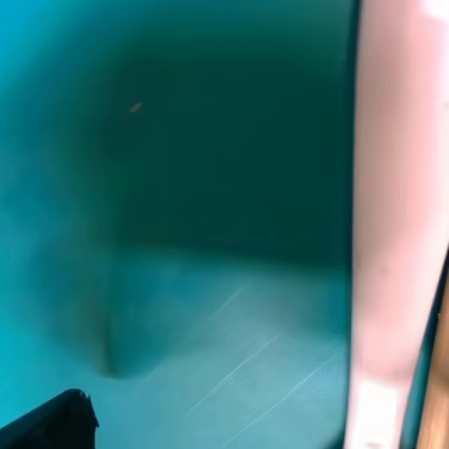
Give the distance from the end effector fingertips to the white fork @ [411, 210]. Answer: 5.1 centimeters
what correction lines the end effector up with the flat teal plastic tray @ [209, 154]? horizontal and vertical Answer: Left by 1.3 centimeters and up by 5.1 centimeters
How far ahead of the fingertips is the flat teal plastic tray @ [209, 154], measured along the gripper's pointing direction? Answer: 1.9 centimeters
